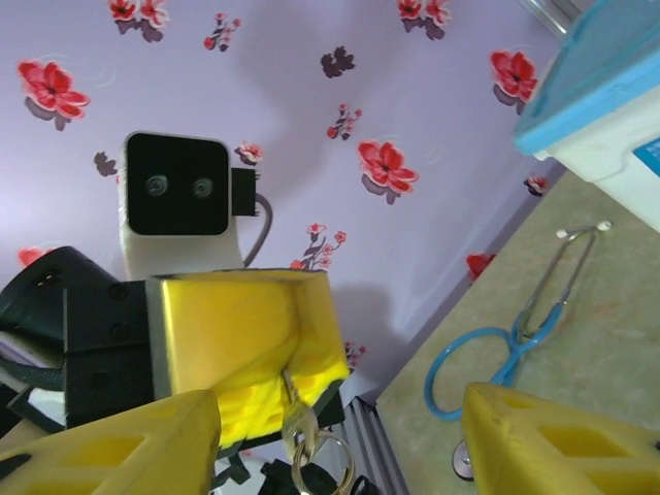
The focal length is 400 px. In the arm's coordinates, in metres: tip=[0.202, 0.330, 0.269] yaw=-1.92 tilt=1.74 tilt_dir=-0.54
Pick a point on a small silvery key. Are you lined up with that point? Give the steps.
Small silvery key: pixel (296, 415)
Going straight down, the gripper lands at: (340, 405)
Gap right in the image ≈ -0.012 m
Gap up in the image ≈ 0.005 m, after correcting for the viewing angle (in raw pixels, the point is below the landing spot)
Image right, in the arm's axes = (cos(yaw), sin(yaw)) = (cos(-1.92), sin(-1.92)) = (-0.342, -0.940)
Image up, in the arm's axes = (-sin(yaw), cos(yaw)) = (0.940, -0.342)
Move = gap right · image right + gap up · image up = -0.012 · (-0.342, -0.940) + 0.005 · (0.940, -0.342) = (0.009, 0.010) m
Goal = tip + move = (0.202, 0.330) + (0.009, 0.010) = (0.211, 0.340) m
Distance to move = √(0.009² + 0.010²) = 0.013 m
Lined up (within 0.02 m)? 0.013 < 0.02, so yes
